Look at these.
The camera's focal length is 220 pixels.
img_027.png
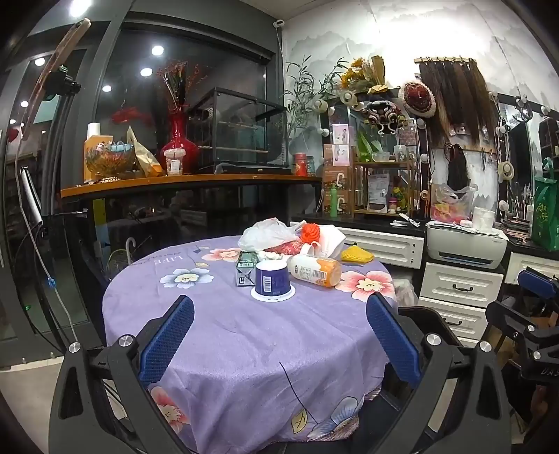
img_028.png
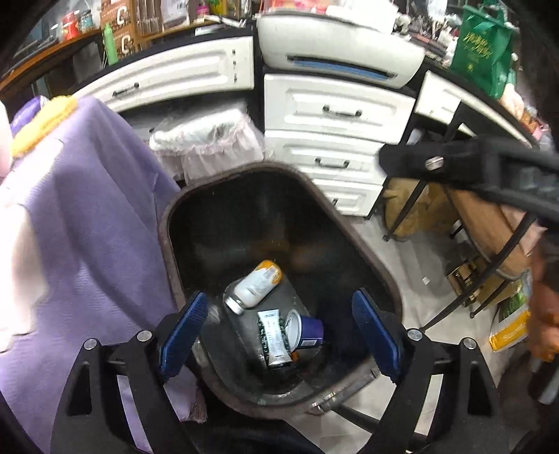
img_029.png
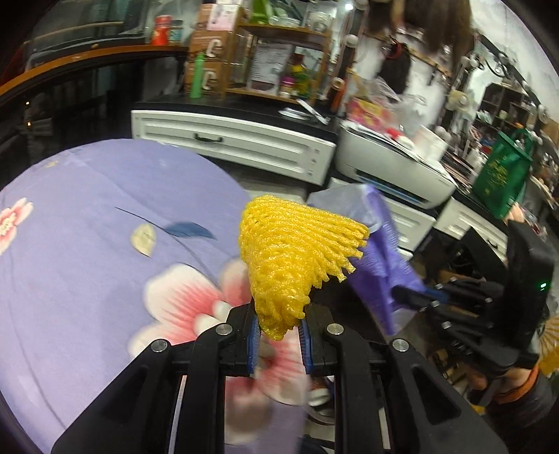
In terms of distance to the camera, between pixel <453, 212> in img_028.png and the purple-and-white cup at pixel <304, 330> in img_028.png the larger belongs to pixel <453, 212> in img_028.png.
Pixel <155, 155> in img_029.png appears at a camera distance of 0.336 m.
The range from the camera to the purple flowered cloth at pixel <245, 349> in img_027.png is 0.261 m.
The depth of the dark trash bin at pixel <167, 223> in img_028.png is 0.243 m.
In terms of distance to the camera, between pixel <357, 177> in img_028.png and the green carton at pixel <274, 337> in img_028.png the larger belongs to pixel <357, 177> in img_028.png.
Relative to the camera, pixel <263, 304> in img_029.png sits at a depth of 0.089 m.
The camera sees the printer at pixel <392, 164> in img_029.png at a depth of 0.532 m.
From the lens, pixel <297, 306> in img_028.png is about 0.473 m away.
